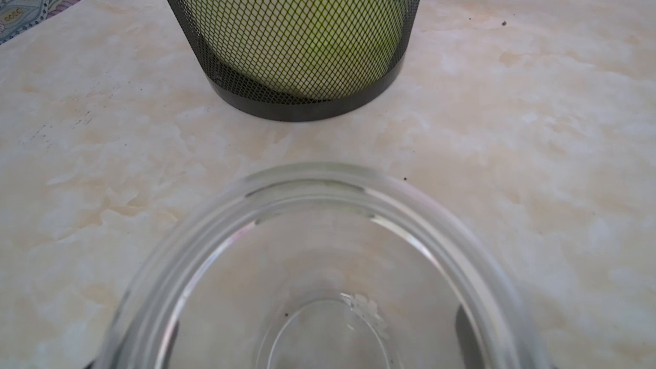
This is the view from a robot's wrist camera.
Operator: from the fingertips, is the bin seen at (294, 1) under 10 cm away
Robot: Nope
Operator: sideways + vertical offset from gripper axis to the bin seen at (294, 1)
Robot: 1.4 cm to the left and 8.9 cm up
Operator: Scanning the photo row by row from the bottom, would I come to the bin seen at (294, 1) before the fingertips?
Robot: Nope
